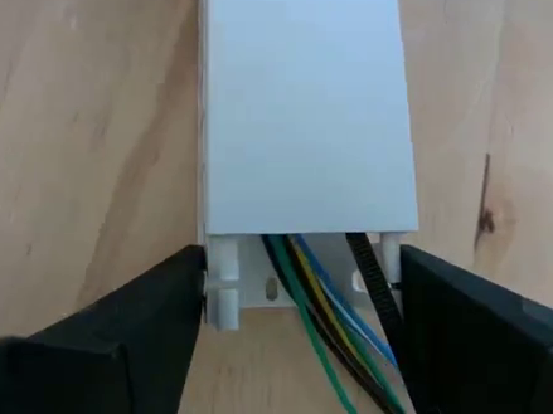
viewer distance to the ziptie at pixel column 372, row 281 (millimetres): 93
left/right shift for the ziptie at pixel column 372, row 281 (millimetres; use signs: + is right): 18
